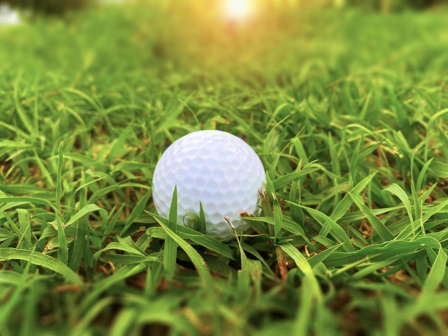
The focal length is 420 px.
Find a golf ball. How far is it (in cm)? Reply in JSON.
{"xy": [209, 180], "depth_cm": 15.7}
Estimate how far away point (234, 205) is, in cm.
15.6
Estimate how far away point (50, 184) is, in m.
0.18
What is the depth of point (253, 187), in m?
0.16
